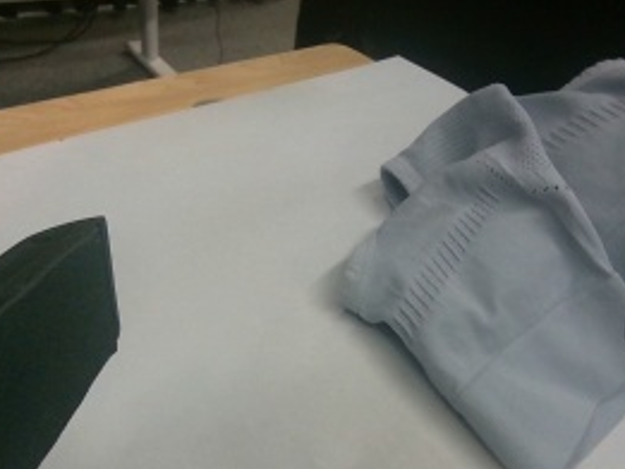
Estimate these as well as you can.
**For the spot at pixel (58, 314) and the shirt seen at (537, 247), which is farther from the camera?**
The shirt seen at (537, 247).

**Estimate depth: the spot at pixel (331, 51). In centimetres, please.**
Its depth is about 65.4 centimetres.

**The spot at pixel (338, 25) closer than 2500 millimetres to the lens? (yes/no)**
Yes

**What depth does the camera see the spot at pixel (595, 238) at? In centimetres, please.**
That's 28.6 centimetres.

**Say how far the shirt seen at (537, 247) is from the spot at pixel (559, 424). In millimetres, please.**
It comes to 95 millimetres.

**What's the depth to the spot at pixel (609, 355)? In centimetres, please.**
I'd say 28.5 centimetres.

